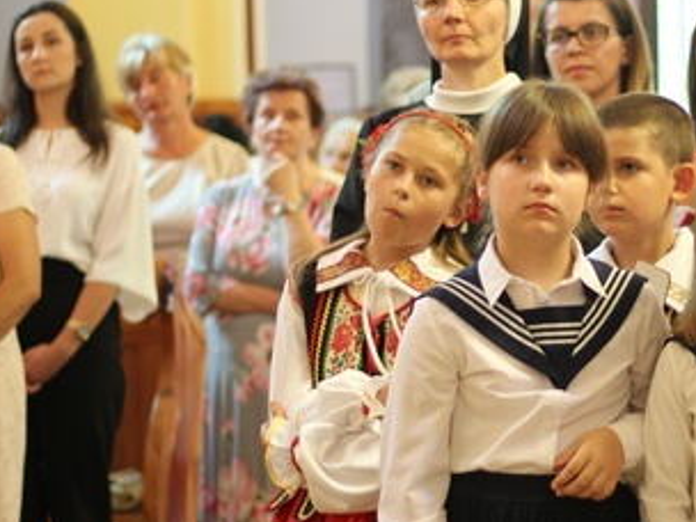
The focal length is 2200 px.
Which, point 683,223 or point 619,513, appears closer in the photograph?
point 619,513

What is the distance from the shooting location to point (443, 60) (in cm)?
368

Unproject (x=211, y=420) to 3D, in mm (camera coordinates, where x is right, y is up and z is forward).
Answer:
(-358, -420, 5837)

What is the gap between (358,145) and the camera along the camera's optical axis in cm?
365

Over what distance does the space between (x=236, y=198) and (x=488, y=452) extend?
304 centimetres

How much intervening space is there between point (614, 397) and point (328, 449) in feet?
1.71

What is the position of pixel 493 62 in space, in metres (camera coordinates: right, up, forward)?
(0.24, 0.33, 3.69)

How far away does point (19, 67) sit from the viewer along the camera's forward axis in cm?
544

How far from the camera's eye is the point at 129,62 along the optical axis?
6.56 m

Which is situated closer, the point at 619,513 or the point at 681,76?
the point at 619,513

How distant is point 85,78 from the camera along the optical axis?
5470 millimetres

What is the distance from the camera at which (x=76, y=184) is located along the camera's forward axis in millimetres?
5348

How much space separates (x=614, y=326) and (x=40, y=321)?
265 cm

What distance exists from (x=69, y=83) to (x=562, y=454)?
9.44 ft

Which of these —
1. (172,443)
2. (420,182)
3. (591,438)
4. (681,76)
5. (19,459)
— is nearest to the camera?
(591,438)

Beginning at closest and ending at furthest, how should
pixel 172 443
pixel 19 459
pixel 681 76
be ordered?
pixel 19 459
pixel 172 443
pixel 681 76

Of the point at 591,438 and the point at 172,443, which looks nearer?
the point at 591,438

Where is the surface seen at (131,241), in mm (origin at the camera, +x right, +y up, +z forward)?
(-517, 46, 5346)

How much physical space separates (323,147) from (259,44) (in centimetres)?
129

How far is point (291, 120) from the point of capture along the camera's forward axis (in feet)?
20.1

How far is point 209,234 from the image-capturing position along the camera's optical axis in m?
5.81

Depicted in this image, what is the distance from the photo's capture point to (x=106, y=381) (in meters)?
5.31

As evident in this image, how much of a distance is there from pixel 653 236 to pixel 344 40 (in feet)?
35.4
